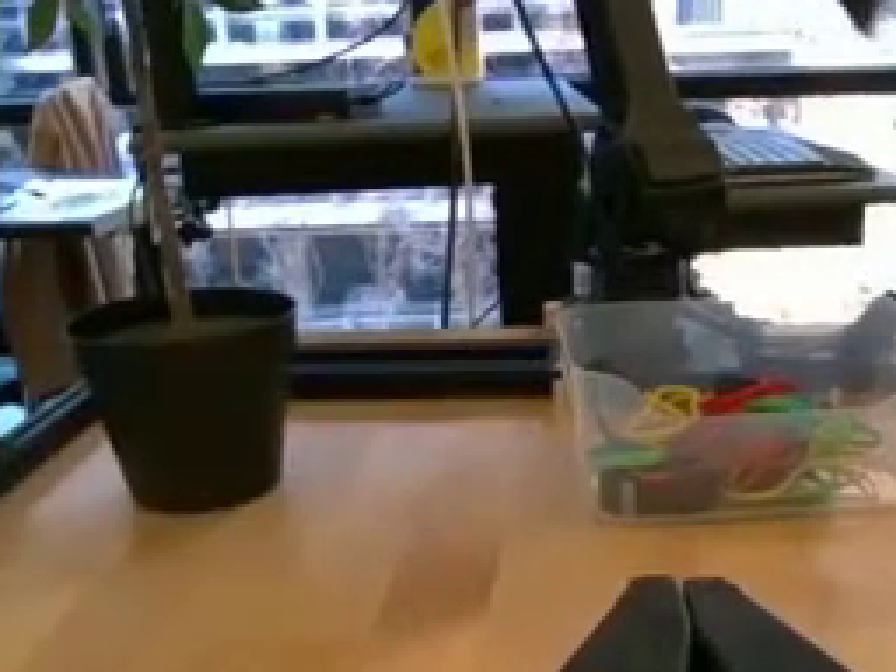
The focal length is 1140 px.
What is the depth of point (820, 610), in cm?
49.0
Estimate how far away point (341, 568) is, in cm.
54.3
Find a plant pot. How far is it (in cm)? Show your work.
Location: (187, 386)
Edge pixels: (92, 402), (285, 402)
Size in the image = 285 - 92 = 193 px
Real size: about 9.7 cm
Depth = focal length * real size / size in the image = 1140 * 9.7 / 193 = 57.3 cm
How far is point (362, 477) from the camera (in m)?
0.648
